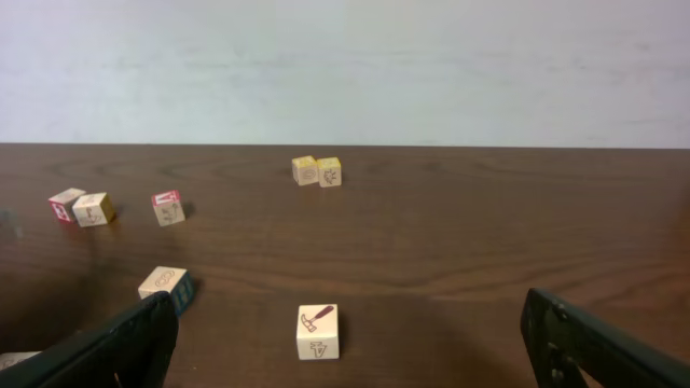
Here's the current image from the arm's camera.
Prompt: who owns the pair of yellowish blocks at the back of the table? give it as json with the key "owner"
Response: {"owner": "can't tell from the photo"}

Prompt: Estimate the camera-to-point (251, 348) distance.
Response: 27.4 cm or so.

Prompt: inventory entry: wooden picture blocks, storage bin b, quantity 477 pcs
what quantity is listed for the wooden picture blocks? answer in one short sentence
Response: the listed quantity is 477 pcs.

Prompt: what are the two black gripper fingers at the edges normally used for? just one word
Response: grasping

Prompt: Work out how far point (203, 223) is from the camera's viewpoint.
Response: Its depth is about 41.9 cm.

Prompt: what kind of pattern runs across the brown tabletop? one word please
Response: woodgrain

